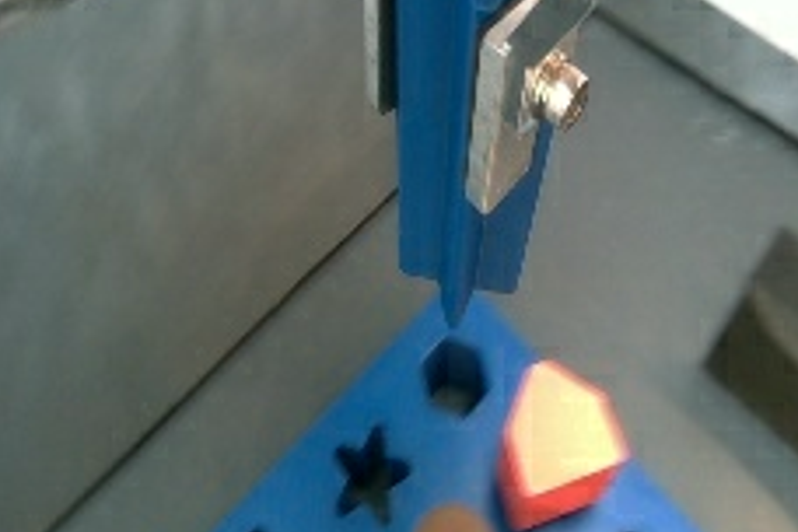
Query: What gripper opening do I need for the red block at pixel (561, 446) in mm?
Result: 59 millimetres
